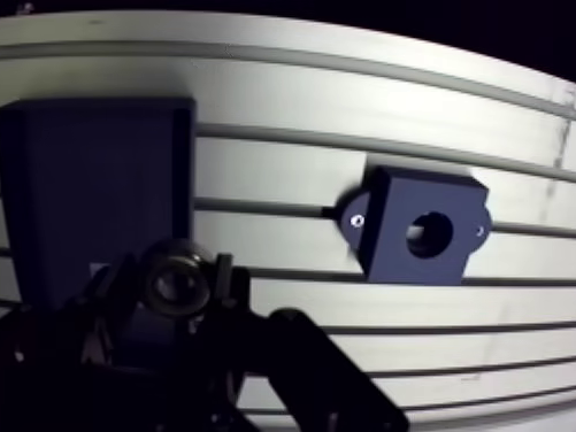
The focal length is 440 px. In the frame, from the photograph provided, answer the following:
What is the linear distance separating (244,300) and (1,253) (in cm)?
25.0

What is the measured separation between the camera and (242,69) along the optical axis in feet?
0.834

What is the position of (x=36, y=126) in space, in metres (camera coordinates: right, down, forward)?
(-0.161, -0.059, 0.247)

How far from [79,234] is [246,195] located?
119mm

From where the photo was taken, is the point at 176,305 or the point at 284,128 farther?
the point at 284,128

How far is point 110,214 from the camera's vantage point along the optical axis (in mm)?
277

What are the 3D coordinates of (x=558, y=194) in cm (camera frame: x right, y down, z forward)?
(22.2, -1.9, 31.2)

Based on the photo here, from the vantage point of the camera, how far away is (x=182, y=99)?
0.254 metres

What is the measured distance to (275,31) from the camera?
24.7cm

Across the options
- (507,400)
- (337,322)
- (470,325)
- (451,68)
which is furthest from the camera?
(507,400)

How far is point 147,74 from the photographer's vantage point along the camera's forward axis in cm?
24.9

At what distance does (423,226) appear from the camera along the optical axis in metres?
0.308

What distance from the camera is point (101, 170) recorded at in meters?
0.264

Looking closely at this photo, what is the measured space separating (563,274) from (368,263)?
8.29 inches

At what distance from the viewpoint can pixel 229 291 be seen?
14.6 cm

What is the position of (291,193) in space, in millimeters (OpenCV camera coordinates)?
(2, -15, 290)

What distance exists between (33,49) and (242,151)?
0.156m

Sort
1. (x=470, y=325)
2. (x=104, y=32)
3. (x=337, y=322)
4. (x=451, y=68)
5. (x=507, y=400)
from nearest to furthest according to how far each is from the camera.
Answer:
(x=104, y=32) < (x=451, y=68) < (x=337, y=322) < (x=470, y=325) < (x=507, y=400)

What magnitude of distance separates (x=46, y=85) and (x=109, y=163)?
68 millimetres

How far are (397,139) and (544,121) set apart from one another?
0.123 m

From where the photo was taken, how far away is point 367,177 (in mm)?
291

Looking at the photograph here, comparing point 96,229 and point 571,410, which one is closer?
point 96,229

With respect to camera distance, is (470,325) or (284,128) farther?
(470,325)
